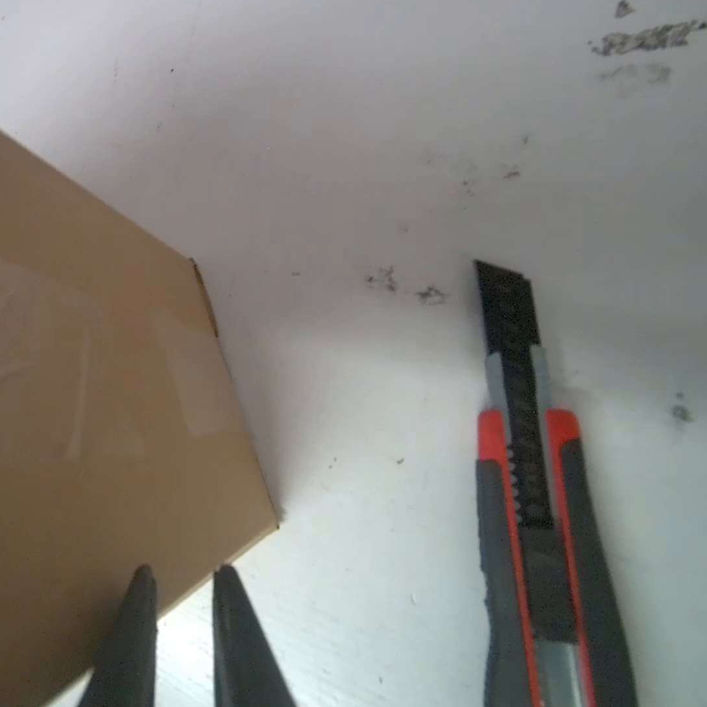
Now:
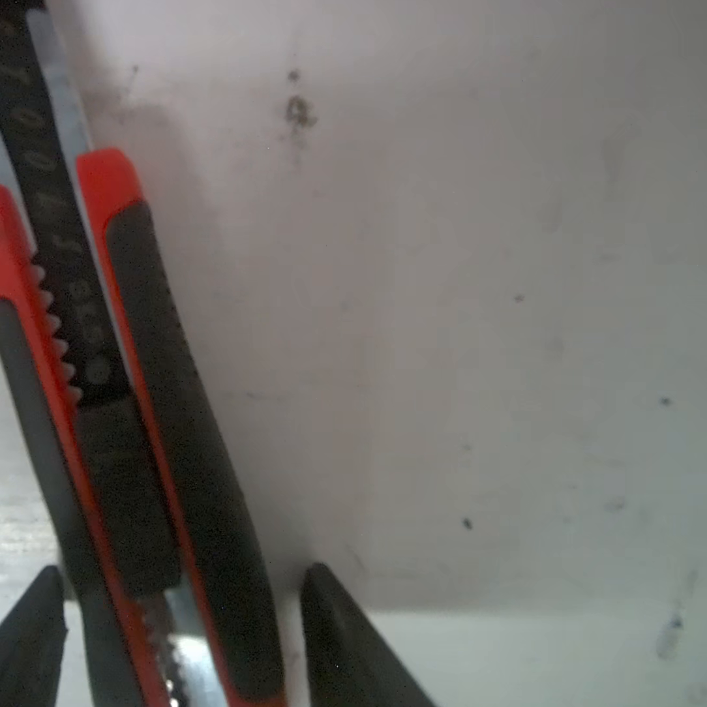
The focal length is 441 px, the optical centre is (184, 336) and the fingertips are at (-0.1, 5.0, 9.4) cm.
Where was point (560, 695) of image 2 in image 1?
out of view
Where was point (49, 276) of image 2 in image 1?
[515, 456]
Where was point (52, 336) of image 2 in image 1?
[510, 485]
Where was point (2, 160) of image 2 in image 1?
[503, 400]
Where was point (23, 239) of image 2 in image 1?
[505, 436]
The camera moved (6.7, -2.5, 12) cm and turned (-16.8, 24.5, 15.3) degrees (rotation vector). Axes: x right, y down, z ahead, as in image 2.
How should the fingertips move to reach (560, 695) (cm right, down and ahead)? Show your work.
Same point in image 1: out of view, so can't triangulate
Depth ≈ 10.1 cm
Right of the camera ≈ 8.7 cm
Down from the camera ≈ 7.8 cm
From the fingertips = (right, down, depth) − fingertips = (8.7, 7.8, 10.1) − (-0.1, 5.0, 9.4) = (8.8, 2.8, 0.7) cm
Is that point where the fingertips would close? no
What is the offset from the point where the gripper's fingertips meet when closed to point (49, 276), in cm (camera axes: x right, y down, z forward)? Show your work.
Same point in image 1: (515, 456)
Lens distortion: small
Corrected for the turn = (515, 456) rotated by (16.8, -24.5, -15.3) degrees = (280, 263)
Disparity in x = 280 − 49 = 231 px
Pixels from centre = 280 − 184 = 96 px
Depth = (focal length × move right − pixels from centre × move ahead) ÷ disparity = (441 × 6.7 − 96 × 12) ÷ 231 = (2954.7 − 1152) ÷ 231 = 1802.7 ÷ 231 = 7.8 cm
Right of the camera = (x − centre x) × depth ÷ focal length = (49 − 184) × 7.8 ÷ 441 = -2.4 cm
Down from the camera = (y − centre y) × depth ÷ focal length = (276 − 336) × 7.8 ÷ 441 = -1.1 cm
From the fingertips = (right, down, depth) − fingertips = (-2.4, -1.1, 7.8) − (-0.1, 5.0, 9.4) = (-2.3, -6.1, -1.6) cm
Is that point where the fingertips would close? no
